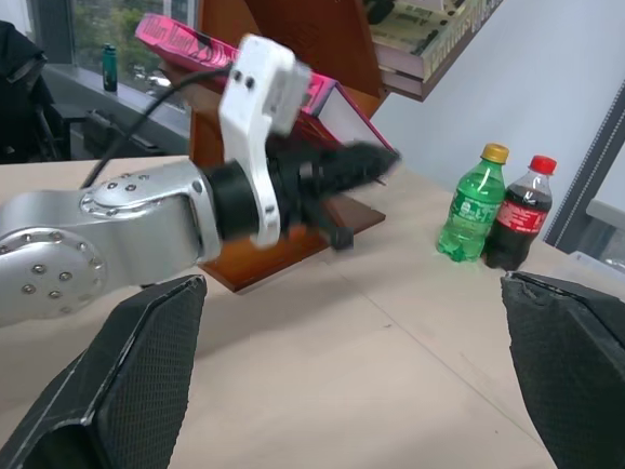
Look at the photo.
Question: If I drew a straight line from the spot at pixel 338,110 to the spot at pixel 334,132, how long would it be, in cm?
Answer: 1.6

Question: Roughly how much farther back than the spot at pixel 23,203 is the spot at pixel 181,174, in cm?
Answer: 3.3

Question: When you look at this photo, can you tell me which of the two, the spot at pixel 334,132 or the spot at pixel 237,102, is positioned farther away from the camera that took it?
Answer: spot at pixel 334,132

